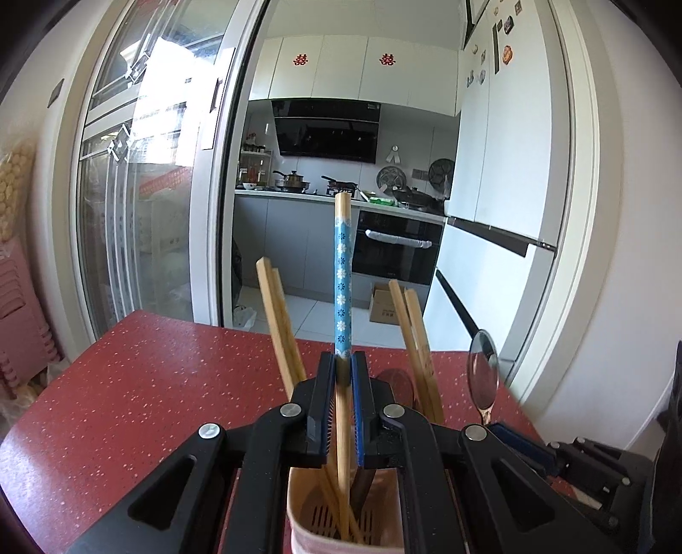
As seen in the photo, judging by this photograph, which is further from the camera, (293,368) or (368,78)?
(368,78)

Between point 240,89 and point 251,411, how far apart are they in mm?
538

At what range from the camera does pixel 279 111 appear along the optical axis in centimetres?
178.4

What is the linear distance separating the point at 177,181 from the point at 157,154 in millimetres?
97

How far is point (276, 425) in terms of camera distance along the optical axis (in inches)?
2.77

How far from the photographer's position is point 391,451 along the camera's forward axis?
65 millimetres

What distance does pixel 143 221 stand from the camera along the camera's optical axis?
508 millimetres

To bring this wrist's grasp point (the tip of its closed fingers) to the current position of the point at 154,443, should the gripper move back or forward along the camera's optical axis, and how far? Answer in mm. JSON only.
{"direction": "forward", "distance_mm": 72}

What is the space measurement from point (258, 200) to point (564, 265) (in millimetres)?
1922

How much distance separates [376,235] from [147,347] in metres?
1.588

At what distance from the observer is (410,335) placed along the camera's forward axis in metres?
0.154

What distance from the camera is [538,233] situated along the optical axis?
42.1 centimetres

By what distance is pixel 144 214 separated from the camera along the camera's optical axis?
0.501 m

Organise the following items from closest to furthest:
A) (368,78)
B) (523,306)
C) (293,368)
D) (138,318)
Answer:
(293,368) → (138,318) → (523,306) → (368,78)

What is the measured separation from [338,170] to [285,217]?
2.357 ft

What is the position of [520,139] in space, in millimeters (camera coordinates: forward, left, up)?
(480, -455, 391)

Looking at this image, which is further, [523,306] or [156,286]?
[156,286]

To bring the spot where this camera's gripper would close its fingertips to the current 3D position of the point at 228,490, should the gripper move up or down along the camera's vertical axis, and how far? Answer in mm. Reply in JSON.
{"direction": "down", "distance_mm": 23}

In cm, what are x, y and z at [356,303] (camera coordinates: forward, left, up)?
(199.3, -9.8, -9.1)

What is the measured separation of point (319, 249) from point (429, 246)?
780mm

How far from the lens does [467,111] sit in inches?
36.81

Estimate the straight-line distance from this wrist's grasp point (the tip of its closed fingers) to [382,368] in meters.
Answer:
0.319

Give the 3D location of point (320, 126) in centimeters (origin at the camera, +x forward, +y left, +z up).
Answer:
(191.6, 19.8, 140.4)

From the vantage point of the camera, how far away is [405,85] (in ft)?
4.868

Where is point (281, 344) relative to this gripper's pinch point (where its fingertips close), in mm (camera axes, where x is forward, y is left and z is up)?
(0, 32, 8)

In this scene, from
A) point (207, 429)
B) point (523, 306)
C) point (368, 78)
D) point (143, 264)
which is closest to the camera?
point (207, 429)

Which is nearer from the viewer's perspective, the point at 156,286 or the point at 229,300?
the point at 229,300
